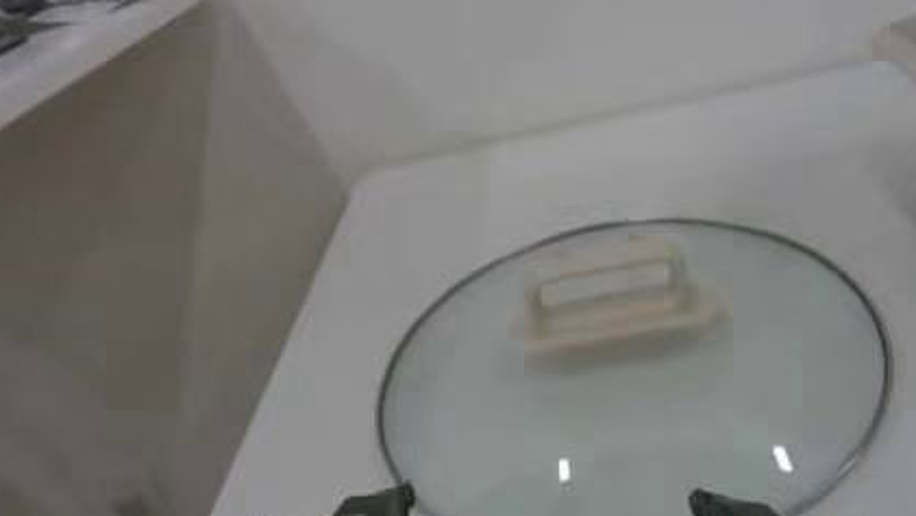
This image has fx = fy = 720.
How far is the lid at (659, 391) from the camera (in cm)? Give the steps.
Physical size ~ 27.3 cm
Opposite edges: (381, 391), (884, 391)
Size in the image = 884 - 381 = 503 px
Distance from the camera = focal length * physical size / size in the image = 720 * 27.3 / 503 = 39.1 cm
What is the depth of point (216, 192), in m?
0.743
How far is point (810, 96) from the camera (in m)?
0.616
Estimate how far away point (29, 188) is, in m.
0.740
